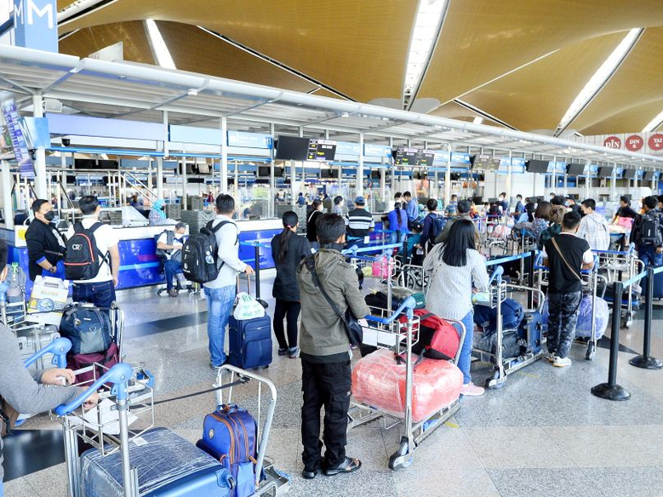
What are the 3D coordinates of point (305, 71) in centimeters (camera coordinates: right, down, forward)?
(-160, -1081, 3102)

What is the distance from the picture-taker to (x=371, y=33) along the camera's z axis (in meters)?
24.0

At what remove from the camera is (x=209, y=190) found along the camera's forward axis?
1987 cm

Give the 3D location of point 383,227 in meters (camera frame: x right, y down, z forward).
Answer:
(1.38, -0.58, 14.06)

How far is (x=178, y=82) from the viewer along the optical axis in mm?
7319

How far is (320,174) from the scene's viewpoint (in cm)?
2429

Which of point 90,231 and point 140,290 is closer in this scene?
point 90,231

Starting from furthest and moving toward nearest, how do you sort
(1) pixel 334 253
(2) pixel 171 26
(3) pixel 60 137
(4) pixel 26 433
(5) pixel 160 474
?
(2) pixel 171 26
(3) pixel 60 137
(4) pixel 26 433
(1) pixel 334 253
(5) pixel 160 474

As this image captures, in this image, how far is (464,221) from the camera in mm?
4388

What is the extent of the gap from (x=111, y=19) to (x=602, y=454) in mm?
23752

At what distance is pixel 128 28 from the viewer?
28.5 m

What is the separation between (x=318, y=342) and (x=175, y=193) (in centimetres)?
1810

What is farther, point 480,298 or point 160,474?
point 480,298

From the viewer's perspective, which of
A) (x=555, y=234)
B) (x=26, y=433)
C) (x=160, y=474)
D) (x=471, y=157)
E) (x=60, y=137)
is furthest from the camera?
(x=471, y=157)

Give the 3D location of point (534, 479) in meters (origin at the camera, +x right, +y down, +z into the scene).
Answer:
(1.32, 1.50, 3.53)

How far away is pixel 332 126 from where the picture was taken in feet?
43.1

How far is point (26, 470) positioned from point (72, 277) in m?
1.81

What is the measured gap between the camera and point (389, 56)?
26.6 m

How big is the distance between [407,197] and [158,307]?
20.8ft

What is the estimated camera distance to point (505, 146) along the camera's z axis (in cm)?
2081

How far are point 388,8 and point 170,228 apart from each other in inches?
660

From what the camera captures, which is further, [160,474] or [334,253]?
[334,253]

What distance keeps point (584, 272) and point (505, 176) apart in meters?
21.9
